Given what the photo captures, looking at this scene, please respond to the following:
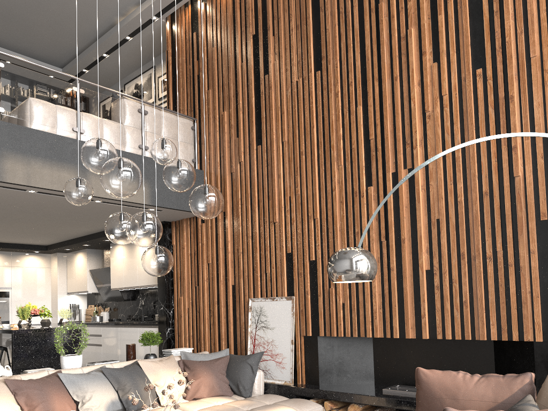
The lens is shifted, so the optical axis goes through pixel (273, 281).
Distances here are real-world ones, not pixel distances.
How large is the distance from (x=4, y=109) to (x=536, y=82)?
4.88m

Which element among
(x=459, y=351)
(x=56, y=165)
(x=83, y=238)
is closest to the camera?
(x=459, y=351)

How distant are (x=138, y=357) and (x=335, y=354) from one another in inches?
139

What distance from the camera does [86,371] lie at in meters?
4.62

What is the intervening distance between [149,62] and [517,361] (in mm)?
7608

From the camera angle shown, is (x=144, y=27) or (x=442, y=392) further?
(x=144, y=27)

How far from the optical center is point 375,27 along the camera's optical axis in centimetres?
470

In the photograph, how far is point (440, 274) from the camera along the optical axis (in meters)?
4.25

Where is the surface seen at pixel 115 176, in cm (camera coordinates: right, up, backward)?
(-89, 59, -264)

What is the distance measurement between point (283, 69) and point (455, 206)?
273cm

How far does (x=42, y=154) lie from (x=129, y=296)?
4113 mm

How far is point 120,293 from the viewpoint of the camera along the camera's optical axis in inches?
334

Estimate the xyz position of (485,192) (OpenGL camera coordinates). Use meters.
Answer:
(1.80, 0.76, -3.98)

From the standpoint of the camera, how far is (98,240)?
785 cm

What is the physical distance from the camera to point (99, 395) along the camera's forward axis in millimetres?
4283

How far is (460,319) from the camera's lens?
13.5 ft

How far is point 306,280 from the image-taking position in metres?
5.23

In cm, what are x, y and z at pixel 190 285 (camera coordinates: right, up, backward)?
(-118, -5, -665)

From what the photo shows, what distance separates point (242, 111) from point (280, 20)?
113cm

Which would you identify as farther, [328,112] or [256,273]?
[256,273]

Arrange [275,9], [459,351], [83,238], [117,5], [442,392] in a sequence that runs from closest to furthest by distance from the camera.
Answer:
[442,392]
[459,351]
[275,9]
[117,5]
[83,238]

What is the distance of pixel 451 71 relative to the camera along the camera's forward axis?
4182mm

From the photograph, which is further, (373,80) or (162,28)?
(162,28)
